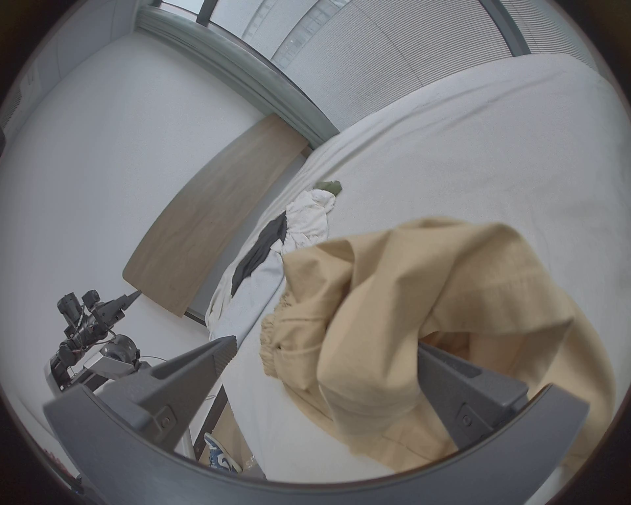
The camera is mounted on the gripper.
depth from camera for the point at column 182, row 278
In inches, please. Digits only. 28.8
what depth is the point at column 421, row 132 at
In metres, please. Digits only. 0.327
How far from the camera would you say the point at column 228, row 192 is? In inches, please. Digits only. 35.3
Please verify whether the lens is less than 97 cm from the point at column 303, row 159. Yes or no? no
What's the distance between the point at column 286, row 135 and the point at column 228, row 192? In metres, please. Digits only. 0.670
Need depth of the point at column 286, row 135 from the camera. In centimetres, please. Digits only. 114.5
